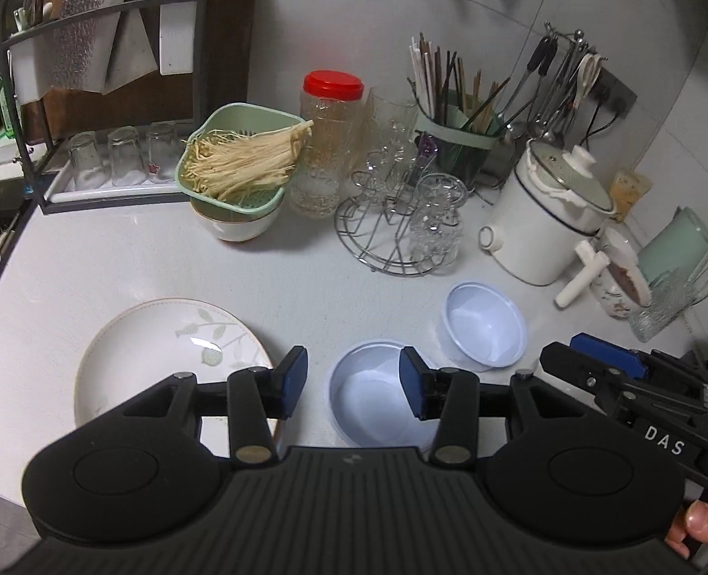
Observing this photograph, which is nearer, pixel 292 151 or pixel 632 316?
pixel 292 151

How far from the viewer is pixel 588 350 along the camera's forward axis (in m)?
0.177

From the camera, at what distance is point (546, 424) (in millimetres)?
65

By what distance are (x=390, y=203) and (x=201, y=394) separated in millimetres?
479

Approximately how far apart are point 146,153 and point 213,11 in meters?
0.231

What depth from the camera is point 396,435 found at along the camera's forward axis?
313mm

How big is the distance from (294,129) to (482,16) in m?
0.424

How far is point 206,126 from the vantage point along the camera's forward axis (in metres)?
0.346

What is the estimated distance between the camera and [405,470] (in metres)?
0.056

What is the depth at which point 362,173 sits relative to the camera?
0.441 m

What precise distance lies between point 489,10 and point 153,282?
0.663 metres

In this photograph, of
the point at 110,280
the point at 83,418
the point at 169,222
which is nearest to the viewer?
the point at 83,418

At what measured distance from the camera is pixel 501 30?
0.430 m

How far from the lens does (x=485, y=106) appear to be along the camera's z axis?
0.433 m

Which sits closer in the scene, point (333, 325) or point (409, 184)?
point (333, 325)

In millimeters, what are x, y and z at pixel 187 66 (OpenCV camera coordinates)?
(-192, -251, 292)

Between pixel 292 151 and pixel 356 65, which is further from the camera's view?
pixel 356 65

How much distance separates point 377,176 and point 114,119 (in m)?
0.413

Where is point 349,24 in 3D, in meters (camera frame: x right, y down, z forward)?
(-0.008, -0.405, 0.409)

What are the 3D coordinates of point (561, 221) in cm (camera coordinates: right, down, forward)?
(28.5, -8.9, 39.7)

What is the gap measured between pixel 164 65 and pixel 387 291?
394 millimetres

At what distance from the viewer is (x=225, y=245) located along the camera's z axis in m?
0.408

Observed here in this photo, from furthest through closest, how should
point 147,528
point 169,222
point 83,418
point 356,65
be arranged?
point 356,65, point 169,222, point 83,418, point 147,528
